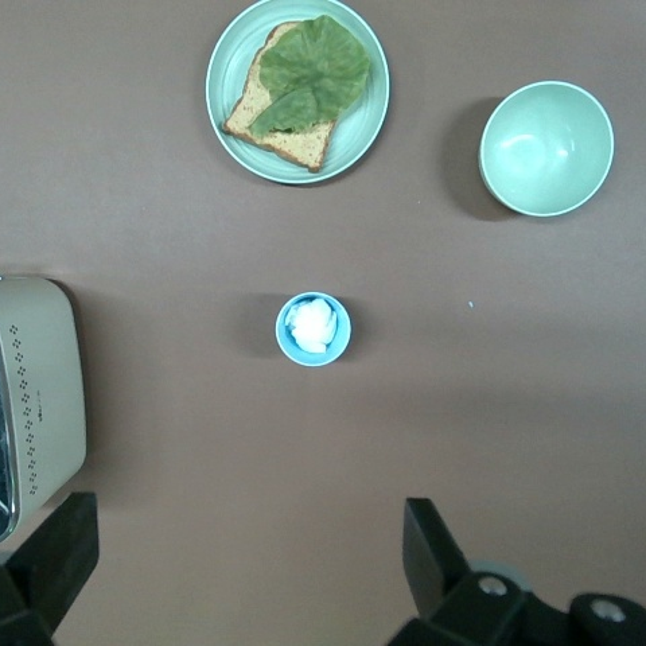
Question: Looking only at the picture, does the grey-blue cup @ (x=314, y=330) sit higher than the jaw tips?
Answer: yes

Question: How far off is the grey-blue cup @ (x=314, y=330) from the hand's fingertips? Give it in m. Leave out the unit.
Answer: 0.431

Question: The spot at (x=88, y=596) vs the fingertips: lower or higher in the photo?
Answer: lower

